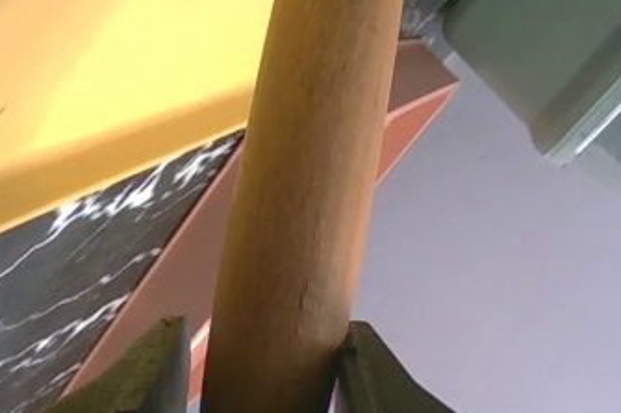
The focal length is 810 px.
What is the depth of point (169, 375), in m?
0.114
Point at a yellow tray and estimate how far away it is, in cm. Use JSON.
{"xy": [45, 36], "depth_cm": 16.4}
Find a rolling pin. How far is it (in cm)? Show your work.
Position in the image: (323, 82)
Opposite edges: (253, 102), (382, 126)
Size in the image = √((382 - 253)² + (126 - 102)²) = 131 px
Physical size ≈ 2.3 cm
Depth = focal length × physical size / size in the image = 810 × 2.3 / 131 = 14.2 cm
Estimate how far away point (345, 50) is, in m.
0.137
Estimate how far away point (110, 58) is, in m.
0.194
